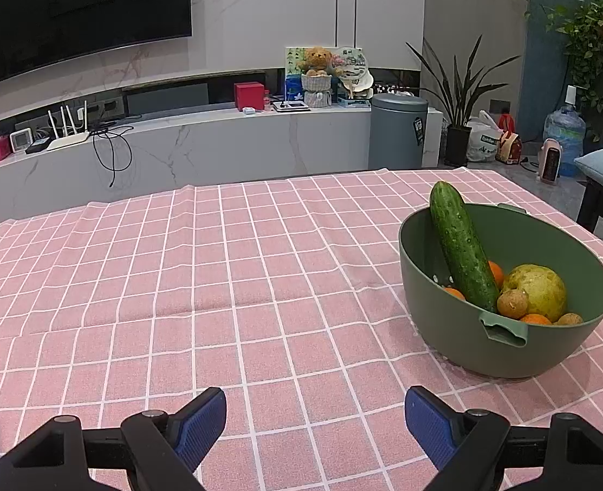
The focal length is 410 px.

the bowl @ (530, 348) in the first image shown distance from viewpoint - 0.23 m
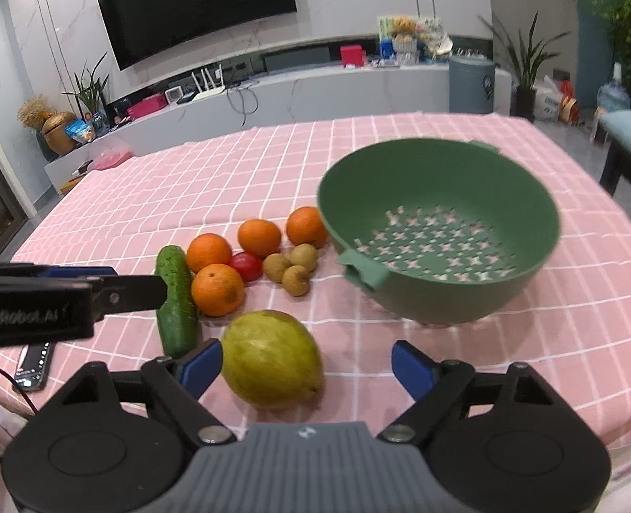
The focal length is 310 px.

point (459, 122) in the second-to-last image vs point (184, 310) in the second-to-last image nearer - point (184, 310) in the second-to-last image
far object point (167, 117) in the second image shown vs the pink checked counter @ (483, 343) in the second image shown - point (167, 117) in the second image shown
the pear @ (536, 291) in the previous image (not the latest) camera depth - 0.30 m
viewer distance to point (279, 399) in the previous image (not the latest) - 0.28 m
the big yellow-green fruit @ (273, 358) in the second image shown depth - 0.17 m
